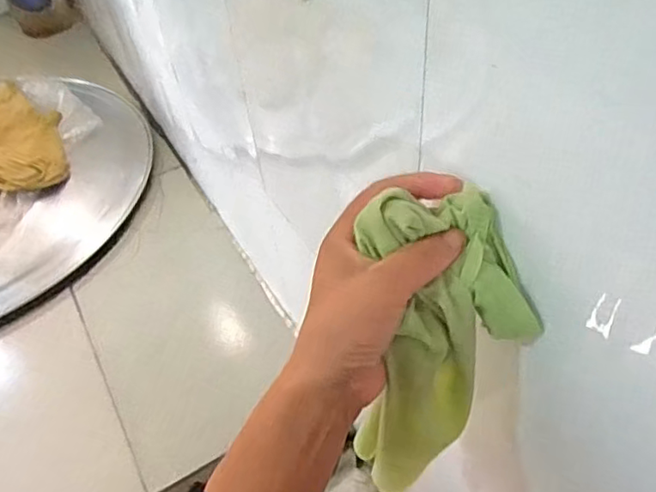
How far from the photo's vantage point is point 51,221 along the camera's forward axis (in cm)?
107.7

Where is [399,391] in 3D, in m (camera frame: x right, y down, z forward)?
(0.041, 0.082, 0.340)

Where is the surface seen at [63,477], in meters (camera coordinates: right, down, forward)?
(-0.352, 0.308, 0.817)

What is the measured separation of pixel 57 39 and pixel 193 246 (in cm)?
92.0

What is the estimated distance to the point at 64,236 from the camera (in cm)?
106.7

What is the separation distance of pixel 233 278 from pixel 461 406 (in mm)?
672

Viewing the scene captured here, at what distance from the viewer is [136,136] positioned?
4.133 feet

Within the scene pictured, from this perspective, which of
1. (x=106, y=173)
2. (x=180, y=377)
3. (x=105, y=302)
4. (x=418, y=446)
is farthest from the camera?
(x=106, y=173)

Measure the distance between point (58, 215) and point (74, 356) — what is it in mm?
285

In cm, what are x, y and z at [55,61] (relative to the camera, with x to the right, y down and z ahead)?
(-73.1, -49.6, 161.4)

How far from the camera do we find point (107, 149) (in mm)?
1197

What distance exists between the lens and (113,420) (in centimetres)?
85.9

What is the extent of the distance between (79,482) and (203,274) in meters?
0.355

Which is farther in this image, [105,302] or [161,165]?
[161,165]

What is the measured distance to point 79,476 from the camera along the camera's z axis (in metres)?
0.817

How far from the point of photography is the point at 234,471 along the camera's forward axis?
30.1cm

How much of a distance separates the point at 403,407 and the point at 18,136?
1.052 meters

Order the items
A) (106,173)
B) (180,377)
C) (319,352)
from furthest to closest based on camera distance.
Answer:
(106,173)
(180,377)
(319,352)

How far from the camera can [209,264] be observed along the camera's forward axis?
3.384 ft

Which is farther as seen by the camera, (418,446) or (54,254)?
(54,254)

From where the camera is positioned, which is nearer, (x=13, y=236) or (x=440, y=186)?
(x=440, y=186)

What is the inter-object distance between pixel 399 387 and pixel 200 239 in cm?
78.9

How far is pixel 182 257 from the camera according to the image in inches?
41.33
